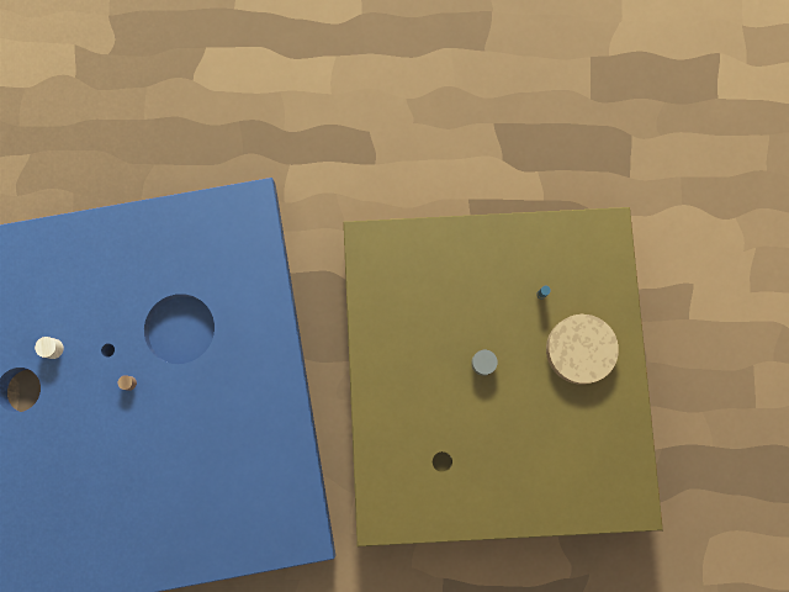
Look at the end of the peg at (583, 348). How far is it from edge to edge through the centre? approx. 3cm
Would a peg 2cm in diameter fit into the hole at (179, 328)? yes
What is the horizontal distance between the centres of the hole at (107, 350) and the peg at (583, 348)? approx. 24cm
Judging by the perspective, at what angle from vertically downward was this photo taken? approx. 10°
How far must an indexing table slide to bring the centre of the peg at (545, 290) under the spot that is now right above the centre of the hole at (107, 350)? approx. 23cm
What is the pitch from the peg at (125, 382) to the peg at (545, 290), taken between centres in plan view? approx. 22cm
